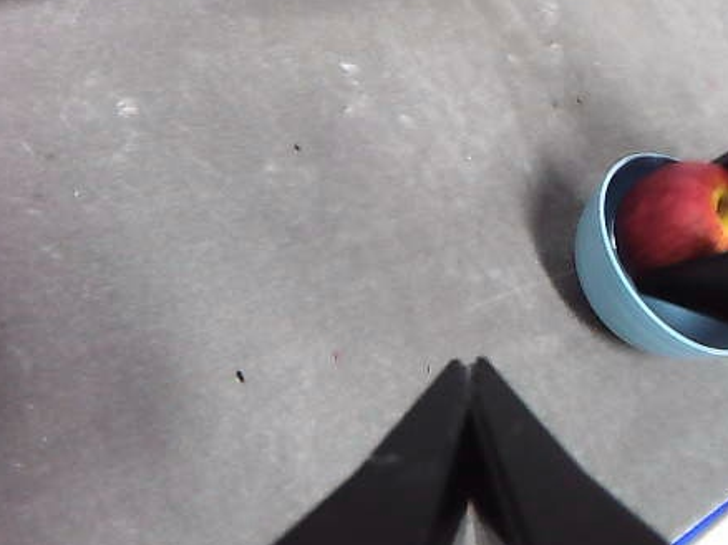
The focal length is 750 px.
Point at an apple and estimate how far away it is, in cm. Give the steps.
Pixel: (687, 212)
Edges: (671, 165), (695, 258)
Span in the image = √((695 - 671)² + (258 - 165)²) = 96 px
True span ≈ 5.2 cm
Distance = focal length × true span / span in the image = 750 × 5.2 / 96 = 40.6 cm
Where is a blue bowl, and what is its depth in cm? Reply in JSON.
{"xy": [654, 325], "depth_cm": 37.2}
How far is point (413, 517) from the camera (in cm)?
7.8
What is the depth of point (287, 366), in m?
0.33
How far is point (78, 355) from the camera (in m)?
0.29
